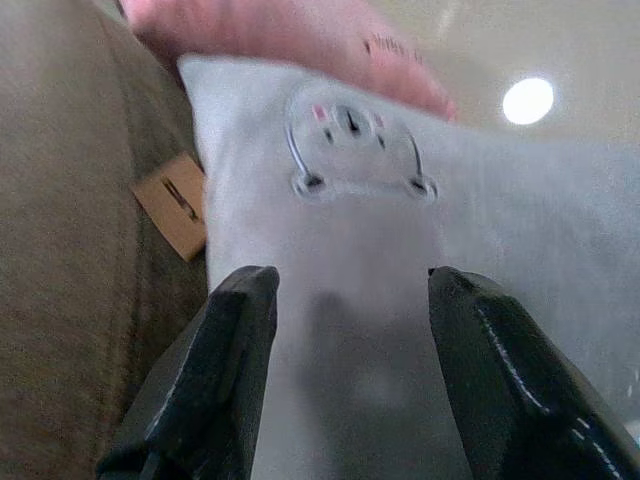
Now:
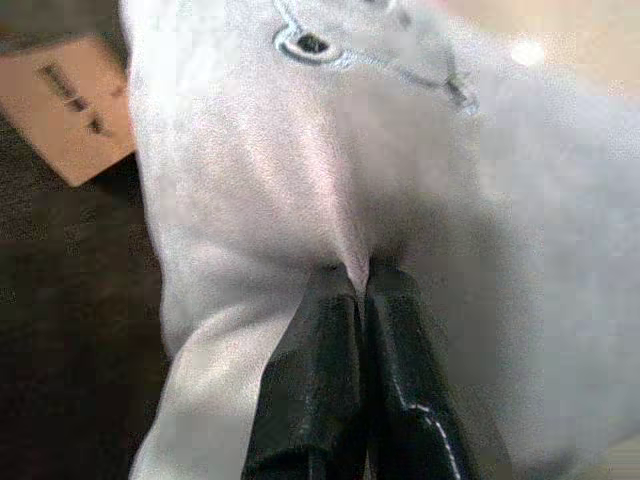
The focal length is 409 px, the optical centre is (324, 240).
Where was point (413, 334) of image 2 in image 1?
on the gripper
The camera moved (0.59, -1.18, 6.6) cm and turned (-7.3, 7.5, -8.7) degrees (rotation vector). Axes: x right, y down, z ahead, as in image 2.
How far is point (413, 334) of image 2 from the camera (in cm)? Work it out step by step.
Same point in image 1: it moves with the camera, so can't triangulate
Depth by eye ≈ 6.8 cm
